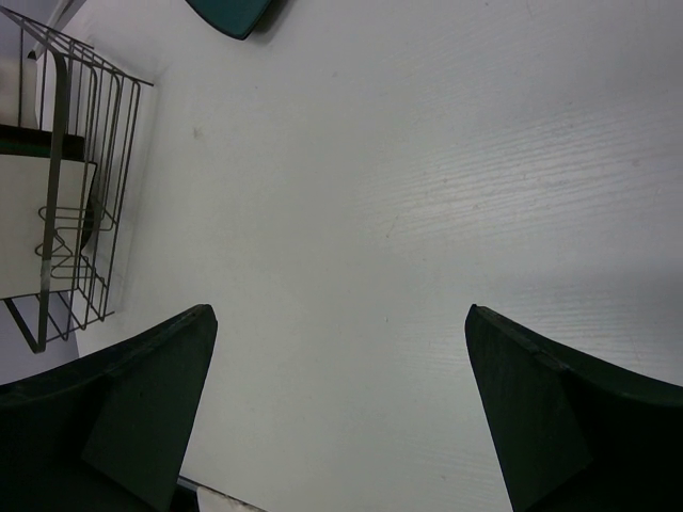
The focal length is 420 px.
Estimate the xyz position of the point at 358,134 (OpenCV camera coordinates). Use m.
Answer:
(0.016, -0.096, 0.339)

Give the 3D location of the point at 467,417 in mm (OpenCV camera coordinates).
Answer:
(96, 120, 307)

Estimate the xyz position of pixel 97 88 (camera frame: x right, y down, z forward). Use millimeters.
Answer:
(-341, -237, 591)

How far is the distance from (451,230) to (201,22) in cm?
35.7

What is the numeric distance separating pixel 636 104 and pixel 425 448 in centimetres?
27.5

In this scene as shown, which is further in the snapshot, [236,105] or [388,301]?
[236,105]

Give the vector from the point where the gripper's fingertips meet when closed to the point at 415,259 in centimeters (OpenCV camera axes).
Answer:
(5.9, -1.7, 17.1)

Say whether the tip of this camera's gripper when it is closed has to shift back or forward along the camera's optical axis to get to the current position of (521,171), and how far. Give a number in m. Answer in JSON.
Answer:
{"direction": "forward", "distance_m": 0.116}

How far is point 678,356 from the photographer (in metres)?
0.226

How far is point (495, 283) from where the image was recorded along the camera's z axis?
0.930ft

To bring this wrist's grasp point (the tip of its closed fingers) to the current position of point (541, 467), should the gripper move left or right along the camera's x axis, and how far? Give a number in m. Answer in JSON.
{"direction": "right", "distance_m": 0.045}

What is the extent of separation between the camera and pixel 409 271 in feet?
1.063

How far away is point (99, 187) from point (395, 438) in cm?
55.0

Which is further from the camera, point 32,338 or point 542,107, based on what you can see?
point 32,338

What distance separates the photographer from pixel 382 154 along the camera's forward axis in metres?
0.327

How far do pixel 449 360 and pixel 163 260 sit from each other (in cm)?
39.6

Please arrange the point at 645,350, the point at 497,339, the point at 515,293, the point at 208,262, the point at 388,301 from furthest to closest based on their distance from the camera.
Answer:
the point at 208,262
the point at 388,301
the point at 515,293
the point at 645,350
the point at 497,339

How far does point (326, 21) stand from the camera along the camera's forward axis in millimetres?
346

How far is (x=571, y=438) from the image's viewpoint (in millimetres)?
79

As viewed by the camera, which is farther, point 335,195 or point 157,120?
point 157,120

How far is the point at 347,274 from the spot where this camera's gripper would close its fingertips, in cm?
21.3

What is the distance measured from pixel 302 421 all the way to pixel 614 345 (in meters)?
0.287

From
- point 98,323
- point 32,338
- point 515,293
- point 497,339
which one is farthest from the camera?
point 98,323

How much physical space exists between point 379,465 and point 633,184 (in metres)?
0.289

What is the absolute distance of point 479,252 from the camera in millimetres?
288

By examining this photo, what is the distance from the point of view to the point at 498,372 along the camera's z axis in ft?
0.380

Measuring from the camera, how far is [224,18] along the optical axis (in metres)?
0.390
